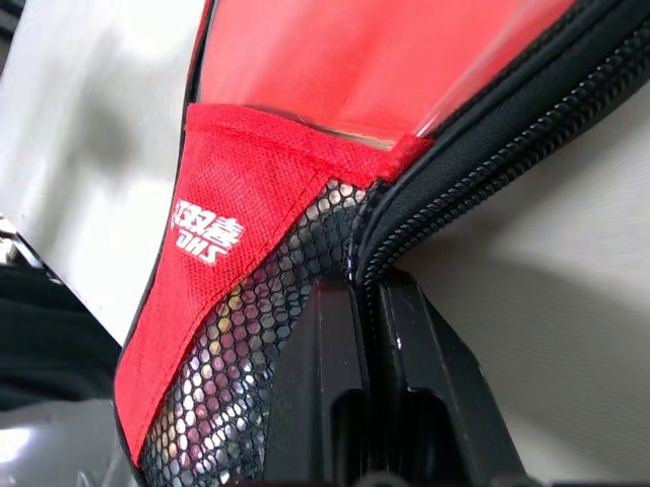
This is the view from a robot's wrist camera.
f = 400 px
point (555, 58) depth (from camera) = 7 centimeters
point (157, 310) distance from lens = 14 centimeters
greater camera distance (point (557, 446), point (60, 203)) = point (60, 203)
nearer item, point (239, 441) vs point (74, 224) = point (239, 441)
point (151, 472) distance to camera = 11 centimeters
